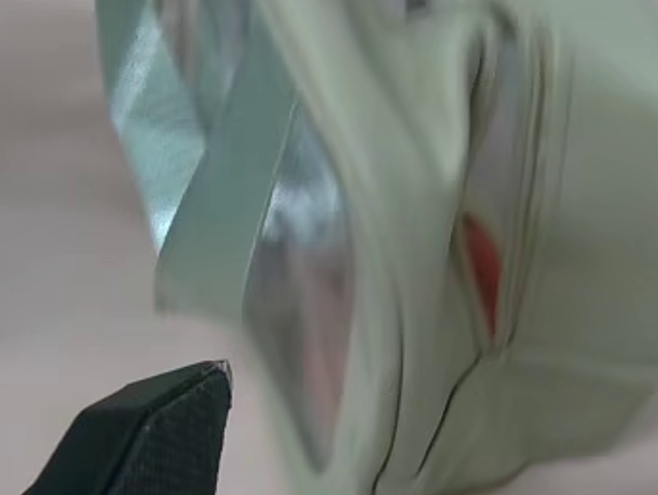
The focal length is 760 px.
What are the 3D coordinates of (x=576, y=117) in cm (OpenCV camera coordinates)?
(3.7, -1.9, 11.1)

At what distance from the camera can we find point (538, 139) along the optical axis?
11.0 cm

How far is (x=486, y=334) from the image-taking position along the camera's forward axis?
13.7cm

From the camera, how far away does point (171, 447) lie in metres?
0.081

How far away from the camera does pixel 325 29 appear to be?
0.374 feet

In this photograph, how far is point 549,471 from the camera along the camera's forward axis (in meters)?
0.206

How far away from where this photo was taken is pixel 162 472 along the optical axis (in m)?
0.078

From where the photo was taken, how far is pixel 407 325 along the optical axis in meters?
0.119

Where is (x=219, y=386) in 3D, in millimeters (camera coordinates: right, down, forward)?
(-14, 19, 101)

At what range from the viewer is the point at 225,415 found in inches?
4.07

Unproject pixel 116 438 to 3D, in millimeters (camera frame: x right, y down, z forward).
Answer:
(-20, 18, 74)

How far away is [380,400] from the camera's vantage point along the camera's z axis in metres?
0.131
